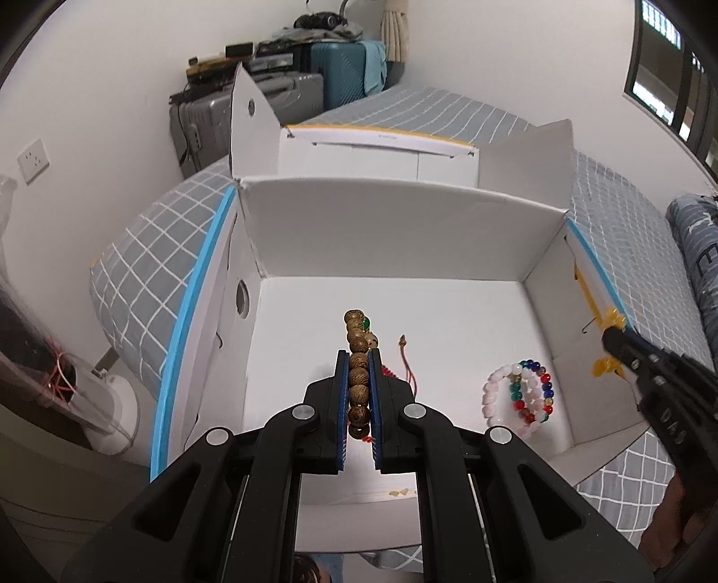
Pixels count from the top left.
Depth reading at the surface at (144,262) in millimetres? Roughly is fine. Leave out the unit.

292

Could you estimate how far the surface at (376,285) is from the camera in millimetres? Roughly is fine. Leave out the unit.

299

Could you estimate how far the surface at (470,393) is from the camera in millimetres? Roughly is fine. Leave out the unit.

233

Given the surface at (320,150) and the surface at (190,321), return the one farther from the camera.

surface at (320,150)

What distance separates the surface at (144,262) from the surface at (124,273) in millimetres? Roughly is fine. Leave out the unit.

38

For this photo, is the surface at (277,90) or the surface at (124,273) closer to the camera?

surface at (124,273)

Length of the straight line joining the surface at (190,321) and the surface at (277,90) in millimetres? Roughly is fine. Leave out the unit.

772

